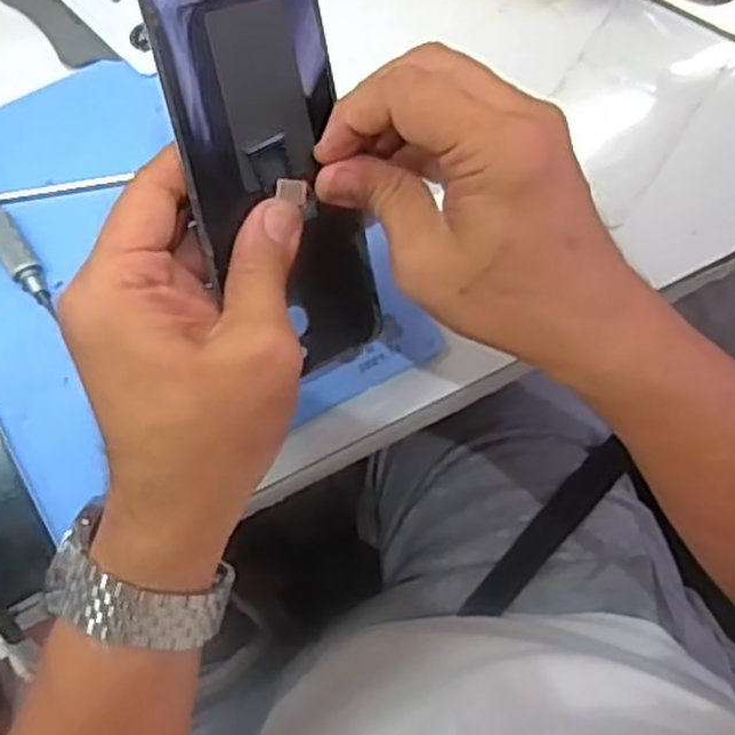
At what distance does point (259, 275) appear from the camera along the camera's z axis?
0.306 m

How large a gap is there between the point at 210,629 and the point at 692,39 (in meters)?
0.383

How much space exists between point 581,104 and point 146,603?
1.087 feet

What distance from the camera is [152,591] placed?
28.8 cm

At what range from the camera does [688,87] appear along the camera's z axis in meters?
0.447

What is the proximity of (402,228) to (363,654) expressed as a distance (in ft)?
0.822

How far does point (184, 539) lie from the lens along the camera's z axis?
0.283m

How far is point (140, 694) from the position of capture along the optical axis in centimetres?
29.6

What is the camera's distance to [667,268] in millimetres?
431

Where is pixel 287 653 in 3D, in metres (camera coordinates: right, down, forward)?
(-0.058, 0.204, 0.602)

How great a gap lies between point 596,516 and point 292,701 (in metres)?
0.239

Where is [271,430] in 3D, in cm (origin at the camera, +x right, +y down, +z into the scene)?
(-3.3, 2.2, 28.9)

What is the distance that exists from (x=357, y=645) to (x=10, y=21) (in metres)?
0.391

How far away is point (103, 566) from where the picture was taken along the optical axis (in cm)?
29.1

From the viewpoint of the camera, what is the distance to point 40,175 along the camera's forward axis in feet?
1.432

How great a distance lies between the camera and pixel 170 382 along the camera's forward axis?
27.1 cm

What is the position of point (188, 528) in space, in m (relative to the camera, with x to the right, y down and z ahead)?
(-0.060, 0.054, 0.283)
